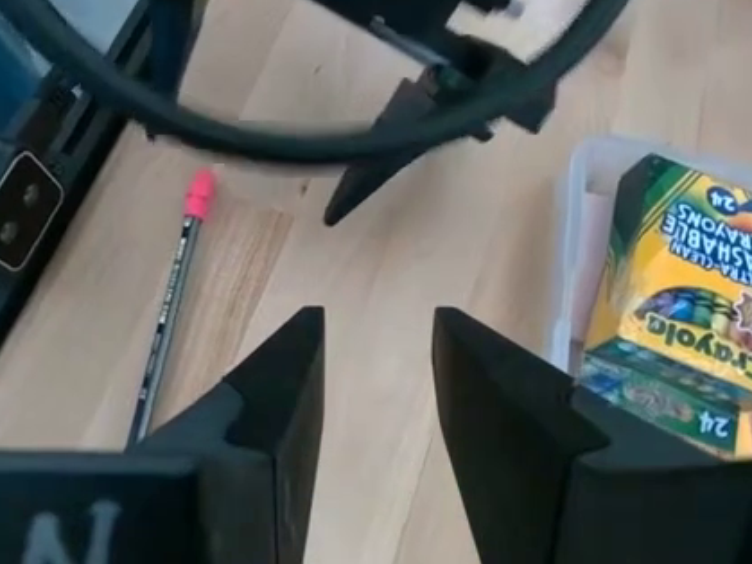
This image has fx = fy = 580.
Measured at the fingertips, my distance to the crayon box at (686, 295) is 197mm.
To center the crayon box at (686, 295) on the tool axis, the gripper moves 143mm to the right and 51mm down.
